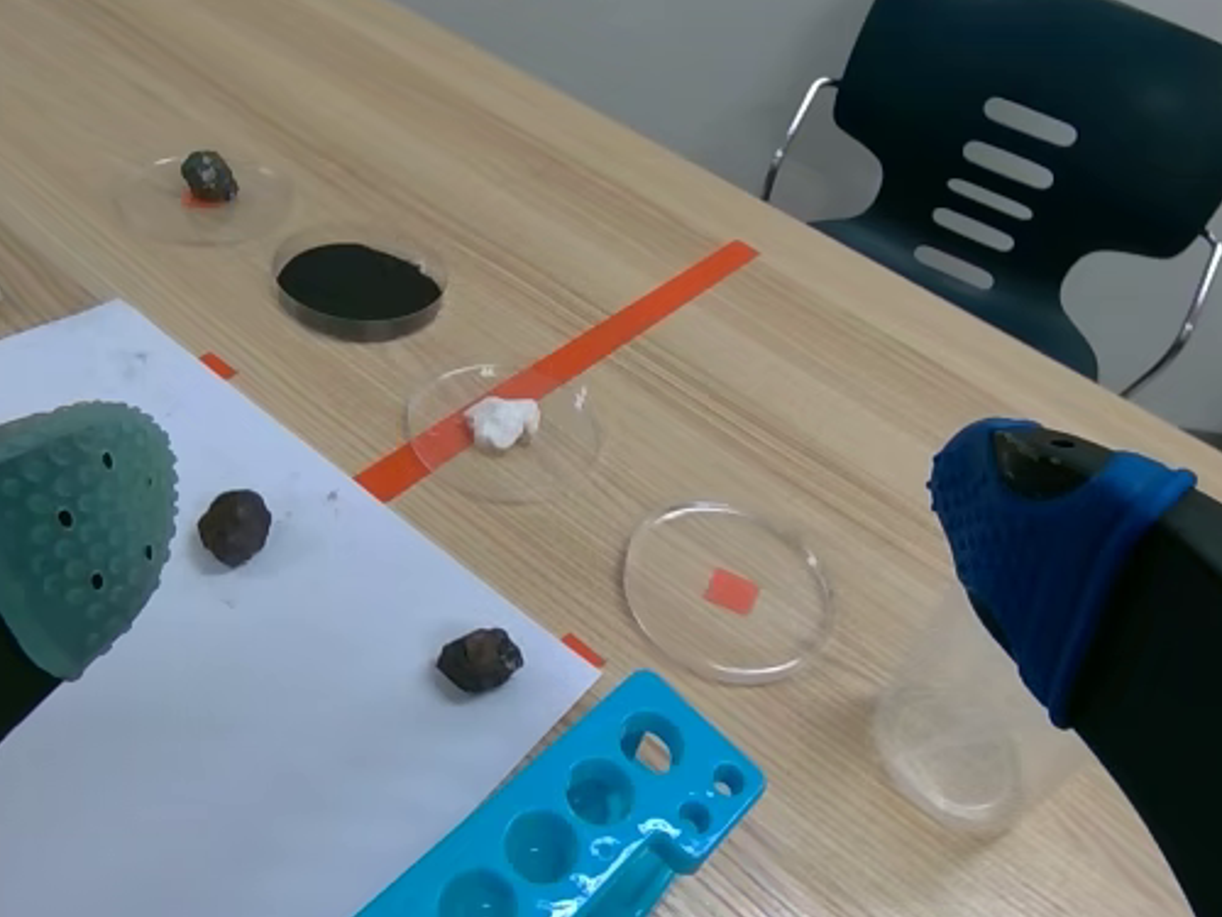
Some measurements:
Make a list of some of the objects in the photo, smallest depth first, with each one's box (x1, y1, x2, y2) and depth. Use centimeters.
- clear plastic cup: [873, 582, 1088, 834]; 32.9 cm
- dark brown rock: [437, 628, 523, 694]; 34.2 cm
- dark brown rock: [198, 489, 271, 567]; 36.0 cm
- clear petri dish: [623, 501, 833, 685]; 41.4 cm
- white cotton ball: [464, 396, 540, 452]; 44.0 cm
- clear petri dish: [406, 364, 601, 504]; 45.5 cm
- clear petri dish: [274, 223, 450, 342]; 50.1 cm
- clear petri dish: [112, 154, 293, 245]; 52.2 cm
- dark brown rock: [181, 152, 240, 203]; 52.4 cm

